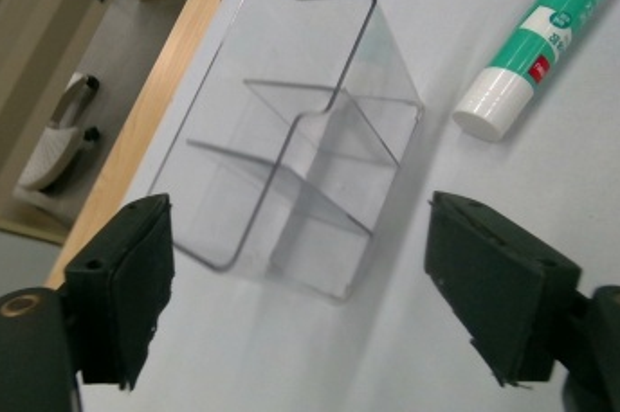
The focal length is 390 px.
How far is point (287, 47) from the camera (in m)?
0.21
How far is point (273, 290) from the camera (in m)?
0.24
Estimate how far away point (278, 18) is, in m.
0.20
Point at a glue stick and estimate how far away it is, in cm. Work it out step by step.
Pixel: (501, 90)
Edge pixels: (512, 36), (553, 67)
Apparent span = sqrt((553 - 512)**2 + (67 - 36)**2) = 51 px
Real span ~ 2.3 cm
Depth = focal length * real span / apparent span = 390 * 2.3 / 51 = 17.6 cm
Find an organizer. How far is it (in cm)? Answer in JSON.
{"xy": [282, 164], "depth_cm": 13.8}
